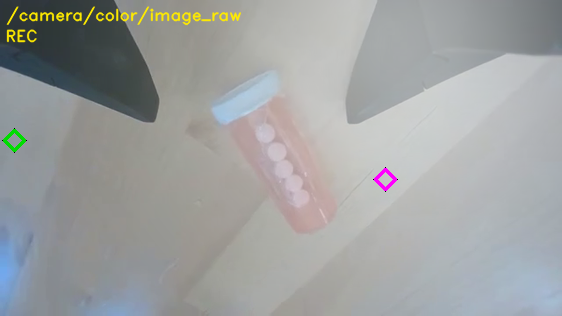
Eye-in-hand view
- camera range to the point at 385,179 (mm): 126
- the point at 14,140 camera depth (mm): 141
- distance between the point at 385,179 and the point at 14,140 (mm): 182
